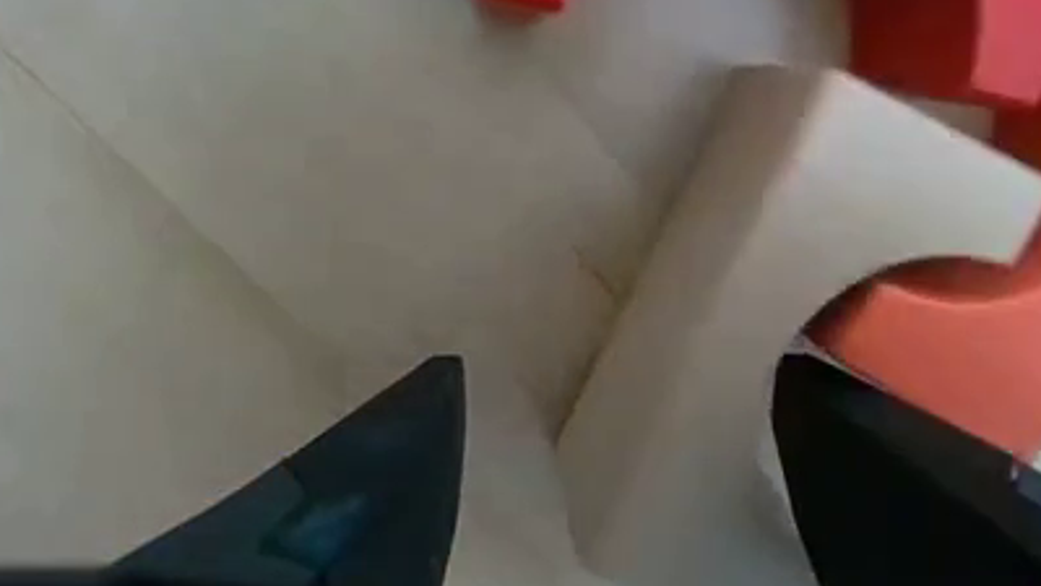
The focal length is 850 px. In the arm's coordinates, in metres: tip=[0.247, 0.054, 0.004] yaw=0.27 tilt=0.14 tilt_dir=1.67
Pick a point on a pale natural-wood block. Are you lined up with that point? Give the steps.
Pale natural-wood block: pixel (766, 306)
Where the gripper would land: (633, 393)
Gap right in the image ≈ 0.012 m
Gap up in the image ≈ 0.016 m
Image right, in the arm's axes = (cos(yaw), sin(yaw)) = (cos(0.27), sin(0.27)) = (0.964, 0.267)
Image up, in the arm's axes = (-sin(yaw), cos(yaw)) = (-0.267, 0.964)
Move = gap right × image right + gap up × image up = 0.012 × (0.964, 0.267) + 0.016 × (-0.267, 0.964) = (0.007, 0.019) m
Target = tip + move = (0.247, 0.054) + (0.007, 0.019) = (0.254, 0.073) m
Length of the move = √(0.007² + 0.019²) = 0.02025 m
Lined up (within 0.02 m)? 0.02025 ≥ 0.02, so no
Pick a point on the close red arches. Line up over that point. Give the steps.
Close red arches: pixel (972, 19)
Where the gripper would land: (633, 393)
Gap right in the image ≈ 0.032 m
Gap up in the image ≈ 0.046 m
Image right, in the arm's axes = (cos(yaw), sin(yaw)) = (cos(0.27), sin(0.27)) = (0.964, 0.267)
Image up, in the arm's axes = (-sin(yaw), cos(yaw)) = (-0.267, 0.964)
Move = gap right × image right + gap up × image up = 0.032 × (0.964, 0.267) + 0.046 × (-0.267, 0.964) = (0.019, 0.053) m
Target = tip + move = (0.247, 0.054) + (0.019, 0.053) = (0.266, 0.107) m
Length of the move = √(0.019² + 0.053²) = 0.056 m
Lined up to begin with (within 0.02 m)? 0.056 ≥ 0.02, so no
